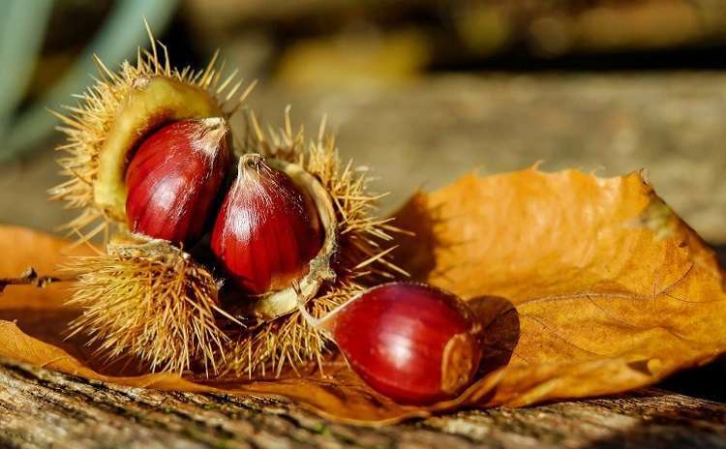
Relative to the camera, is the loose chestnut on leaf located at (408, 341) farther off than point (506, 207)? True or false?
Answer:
False.
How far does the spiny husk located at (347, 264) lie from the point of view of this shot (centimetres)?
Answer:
The distance between the lens and the spiny husk located at (347, 264) is 24 centimetres.
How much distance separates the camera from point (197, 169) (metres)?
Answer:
Seen from the camera, point (197, 169) lies at a depth of 0.22 metres.
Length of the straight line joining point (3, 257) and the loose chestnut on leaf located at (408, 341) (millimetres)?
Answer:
The 3D distance between point (3, 257) and the loose chestnut on leaf located at (408, 341) comes to 109 millimetres.
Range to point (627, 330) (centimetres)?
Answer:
From where the picture was taken, point (627, 330) is about 21 centimetres away.
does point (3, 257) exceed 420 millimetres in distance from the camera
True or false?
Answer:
False.
